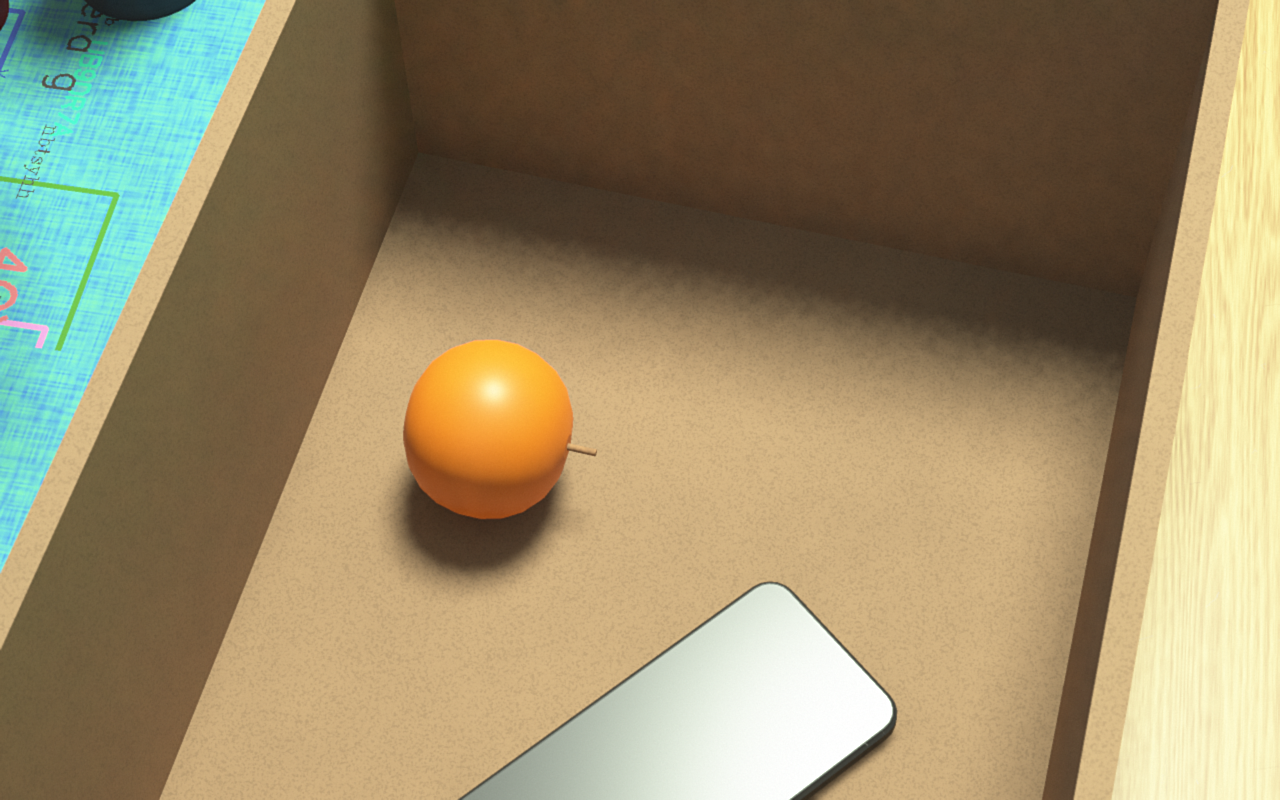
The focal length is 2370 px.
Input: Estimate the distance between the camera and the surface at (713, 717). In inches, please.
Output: 31 inches
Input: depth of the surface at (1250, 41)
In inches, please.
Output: 38 inches
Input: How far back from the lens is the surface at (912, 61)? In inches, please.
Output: 32 inches
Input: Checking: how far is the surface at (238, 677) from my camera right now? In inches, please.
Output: 32 inches
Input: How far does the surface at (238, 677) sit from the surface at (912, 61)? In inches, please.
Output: 12 inches
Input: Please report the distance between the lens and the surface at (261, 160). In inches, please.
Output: 30 inches
